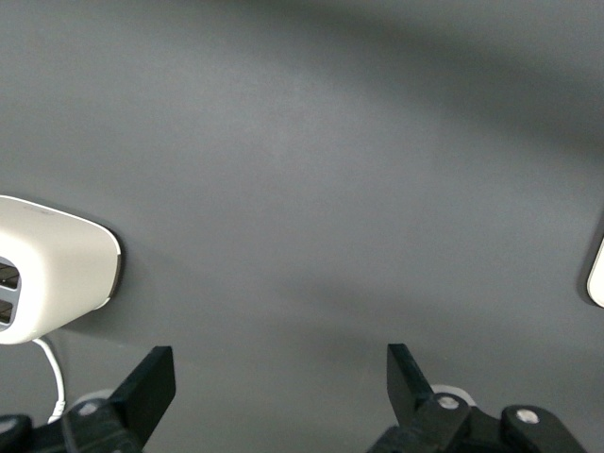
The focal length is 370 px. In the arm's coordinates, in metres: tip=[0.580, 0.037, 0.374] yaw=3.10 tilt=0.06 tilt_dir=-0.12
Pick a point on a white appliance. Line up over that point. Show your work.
White appliance: pixel (47, 284)
Going straight down, the gripper lands at: (313, 250)
Error right in the image ≈ -0.292 m
Error up in the image ≈ -0.013 m
Image right, in the arm's axes = (cos(yaw), sin(yaw)) = (cos(3.10), sin(3.10)) = (-0.999, 0.042)
Image up, in the arm's axes = (-sin(yaw), cos(yaw)) = (-0.042, -0.999)
Move = error right * image right + error up * image up = -0.292 * (-0.999, 0.042) + (-0.013) * (-0.042, -0.999) = (0.292, 0.001) m
New position = tip + move = (0.580, 0.037) + (0.292, 0.001) = (0.872, 0.038) m
Distance to move = sqrt(0.292^2 + 0.001^2) = 0.292 m
Lined up before the move (within 0.02 m)? 0.292 >= 0.02, so no
